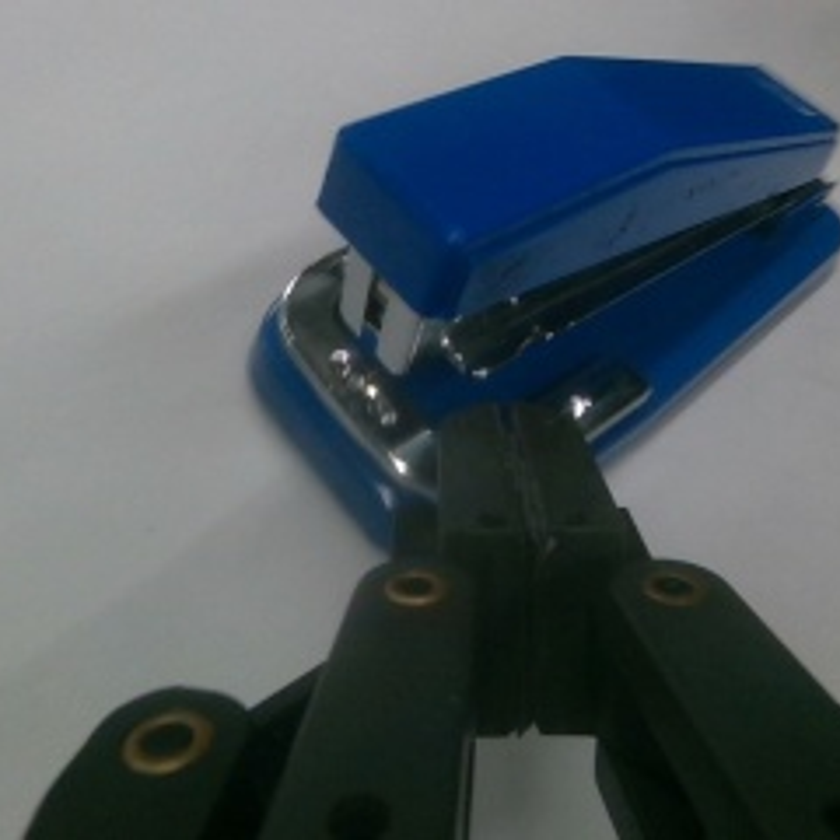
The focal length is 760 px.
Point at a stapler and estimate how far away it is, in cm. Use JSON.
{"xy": [579, 211], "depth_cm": 10.1}
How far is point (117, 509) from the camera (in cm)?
11.9
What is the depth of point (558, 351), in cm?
11.5
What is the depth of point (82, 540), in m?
0.12
